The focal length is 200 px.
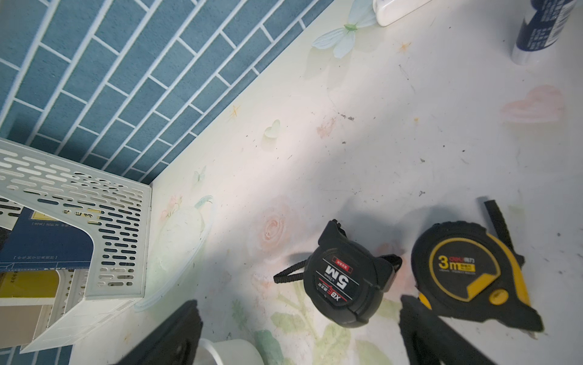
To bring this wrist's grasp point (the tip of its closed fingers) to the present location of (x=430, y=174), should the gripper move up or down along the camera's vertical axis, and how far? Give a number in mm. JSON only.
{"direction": "up", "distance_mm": 64}

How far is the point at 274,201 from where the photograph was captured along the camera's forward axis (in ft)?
0.975

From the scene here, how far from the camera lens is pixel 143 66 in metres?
0.377

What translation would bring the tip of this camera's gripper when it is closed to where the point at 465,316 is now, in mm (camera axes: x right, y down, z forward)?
(112, 27, 39)

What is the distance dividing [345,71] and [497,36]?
0.160 metres

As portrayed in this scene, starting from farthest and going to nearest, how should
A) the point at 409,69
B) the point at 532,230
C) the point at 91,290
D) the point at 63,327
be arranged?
the point at 63,327 > the point at 91,290 > the point at 409,69 > the point at 532,230

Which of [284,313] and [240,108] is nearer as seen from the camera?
[284,313]

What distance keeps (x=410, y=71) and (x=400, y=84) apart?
19 mm

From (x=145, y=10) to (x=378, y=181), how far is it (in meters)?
0.427

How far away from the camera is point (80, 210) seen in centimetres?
38.8

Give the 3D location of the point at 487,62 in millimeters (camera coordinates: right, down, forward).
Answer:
(190, -117, 202)

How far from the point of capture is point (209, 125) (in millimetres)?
474

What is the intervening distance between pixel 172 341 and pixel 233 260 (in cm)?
24.0

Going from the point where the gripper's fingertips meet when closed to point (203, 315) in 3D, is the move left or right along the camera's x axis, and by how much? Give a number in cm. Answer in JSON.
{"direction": "left", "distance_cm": 13.7}

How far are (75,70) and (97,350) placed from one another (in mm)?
528

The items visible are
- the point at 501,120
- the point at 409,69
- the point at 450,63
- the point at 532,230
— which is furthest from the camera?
the point at 409,69

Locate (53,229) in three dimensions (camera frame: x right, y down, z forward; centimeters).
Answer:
(-45.2, 6.9, 38.3)

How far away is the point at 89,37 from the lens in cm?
32.6

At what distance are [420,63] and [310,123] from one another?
0.482 feet

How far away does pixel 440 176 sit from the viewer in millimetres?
194

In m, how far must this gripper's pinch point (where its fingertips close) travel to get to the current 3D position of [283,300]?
0.165

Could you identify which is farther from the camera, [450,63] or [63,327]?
[63,327]

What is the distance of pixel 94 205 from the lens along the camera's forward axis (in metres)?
0.410

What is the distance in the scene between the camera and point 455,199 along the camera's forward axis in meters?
0.183

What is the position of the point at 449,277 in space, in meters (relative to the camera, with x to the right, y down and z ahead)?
(0.107, 0.057, 0.142)

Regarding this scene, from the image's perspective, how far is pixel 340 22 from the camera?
1.107 ft

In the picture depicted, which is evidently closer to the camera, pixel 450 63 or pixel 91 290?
pixel 450 63
